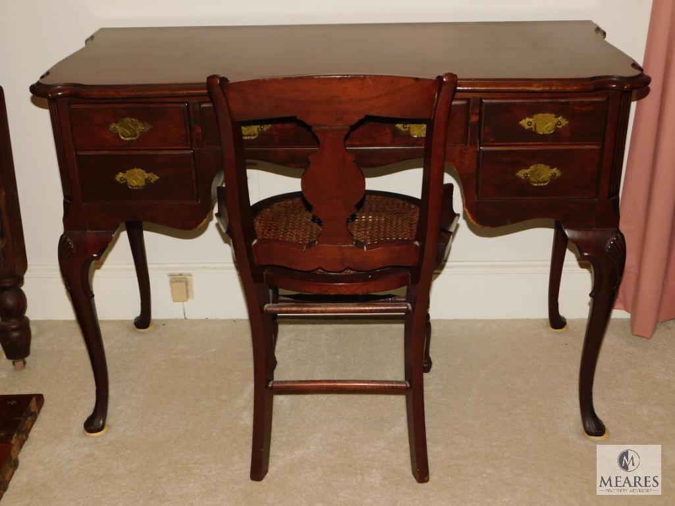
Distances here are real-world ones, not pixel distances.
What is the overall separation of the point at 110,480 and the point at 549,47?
155 cm

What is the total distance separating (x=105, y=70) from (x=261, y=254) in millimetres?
588

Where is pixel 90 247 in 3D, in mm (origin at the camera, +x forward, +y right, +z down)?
(1827, -603, -14)

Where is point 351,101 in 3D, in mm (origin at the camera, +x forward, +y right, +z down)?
(1413, 27, -287)

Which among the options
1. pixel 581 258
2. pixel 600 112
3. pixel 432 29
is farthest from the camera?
pixel 581 258

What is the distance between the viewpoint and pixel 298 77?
1.39 metres

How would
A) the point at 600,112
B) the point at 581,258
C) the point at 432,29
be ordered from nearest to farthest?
the point at 600,112
the point at 432,29
the point at 581,258

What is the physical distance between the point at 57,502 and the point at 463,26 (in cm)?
163

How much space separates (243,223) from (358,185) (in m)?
0.27

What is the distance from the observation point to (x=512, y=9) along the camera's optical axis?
2.15 meters

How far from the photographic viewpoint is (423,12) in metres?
2.15

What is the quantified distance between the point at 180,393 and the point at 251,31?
1057mm

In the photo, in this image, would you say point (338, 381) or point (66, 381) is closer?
point (338, 381)

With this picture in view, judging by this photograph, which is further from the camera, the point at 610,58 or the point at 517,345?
the point at 517,345

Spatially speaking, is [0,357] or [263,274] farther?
[0,357]

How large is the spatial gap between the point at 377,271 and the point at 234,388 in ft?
2.40

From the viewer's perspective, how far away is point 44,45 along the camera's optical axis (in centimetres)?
221

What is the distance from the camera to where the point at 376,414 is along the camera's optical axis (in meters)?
2.08

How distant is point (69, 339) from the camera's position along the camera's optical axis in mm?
2467

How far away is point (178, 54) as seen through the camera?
1.88m

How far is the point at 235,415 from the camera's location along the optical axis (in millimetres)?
2098

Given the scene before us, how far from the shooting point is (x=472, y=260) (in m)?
2.48

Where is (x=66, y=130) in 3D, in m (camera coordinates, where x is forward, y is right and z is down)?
(1.71, -0.62, -0.28)
